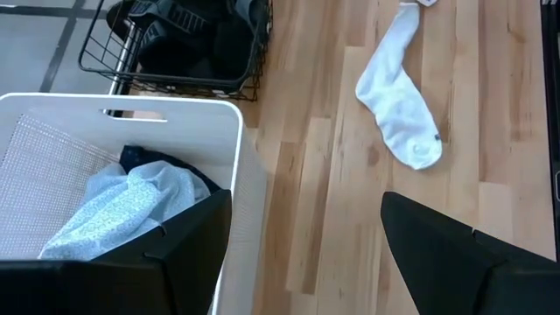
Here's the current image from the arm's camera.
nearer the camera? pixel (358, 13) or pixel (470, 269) pixel (470, 269)
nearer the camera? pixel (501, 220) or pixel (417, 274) pixel (417, 274)
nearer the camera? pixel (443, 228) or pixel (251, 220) pixel (443, 228)
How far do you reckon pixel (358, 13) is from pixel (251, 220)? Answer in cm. 44.0
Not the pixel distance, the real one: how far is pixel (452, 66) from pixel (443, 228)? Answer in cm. 51.4
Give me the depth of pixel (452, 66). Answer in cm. 48.4
